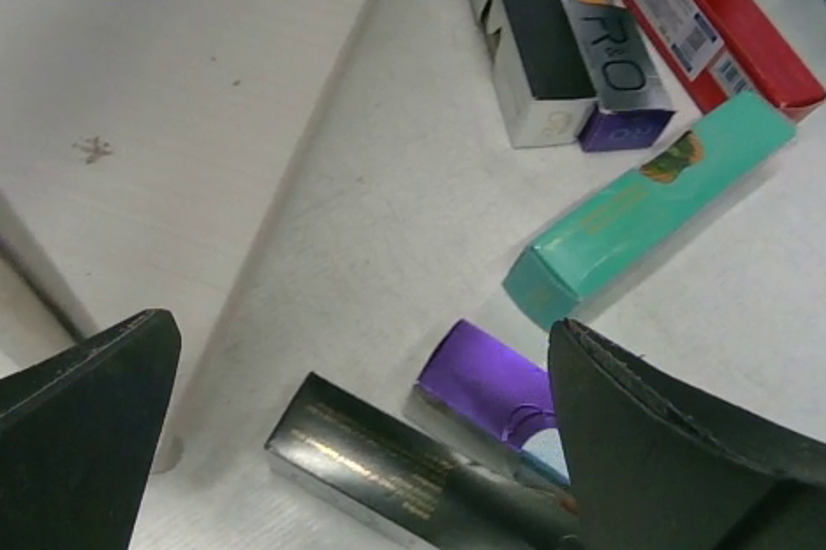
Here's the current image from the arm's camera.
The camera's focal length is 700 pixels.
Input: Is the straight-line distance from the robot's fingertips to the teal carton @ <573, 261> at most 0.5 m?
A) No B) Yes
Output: B)
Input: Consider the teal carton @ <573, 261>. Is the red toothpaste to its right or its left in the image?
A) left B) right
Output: B)
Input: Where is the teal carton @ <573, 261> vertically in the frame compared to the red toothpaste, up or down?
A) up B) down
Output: B)
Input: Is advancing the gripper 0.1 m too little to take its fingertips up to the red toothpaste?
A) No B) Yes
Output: B)
